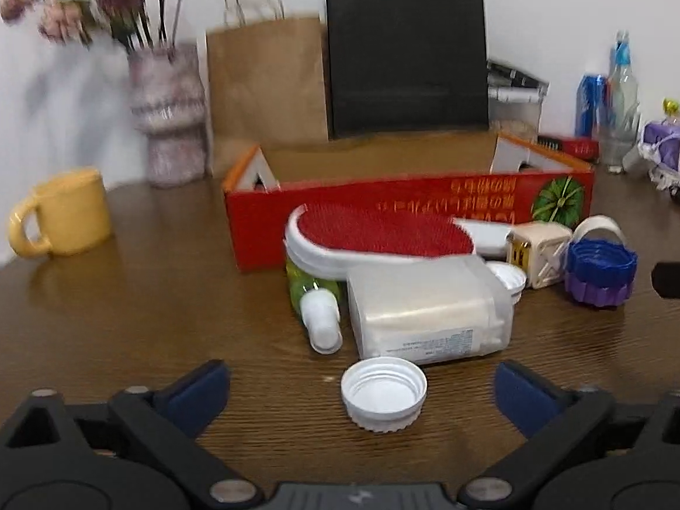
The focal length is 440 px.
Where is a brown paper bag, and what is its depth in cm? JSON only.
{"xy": [265, 65], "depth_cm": 66.0}
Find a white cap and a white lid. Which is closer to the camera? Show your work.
White cap: pixel (321, 316), depth ~ 24.4 cm
White lid: pixel (382, 390), depth ~ 19.7 cm
Compare the depths: 19.7 < 24.4
Answer: white lid
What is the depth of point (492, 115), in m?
0.69
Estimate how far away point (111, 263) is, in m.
0.39
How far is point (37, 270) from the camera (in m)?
0.38
